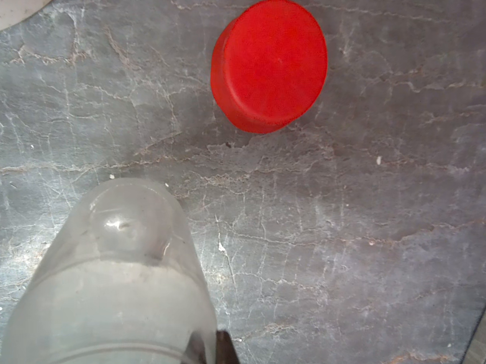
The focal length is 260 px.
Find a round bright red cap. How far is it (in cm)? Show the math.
Location: (270, 55)
Endpoints: (235, 20), (304, 112)
Apparent size = √((304 − 235)² + (112 − 20)²) = 115 px
True size ≈ 6.3 cm
Distance = focal length × true size / apparent size = 260 × 6.3 / 115 = 14.2 cm
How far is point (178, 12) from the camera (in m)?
0.166
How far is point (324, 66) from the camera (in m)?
0.154
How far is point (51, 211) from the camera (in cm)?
18.2
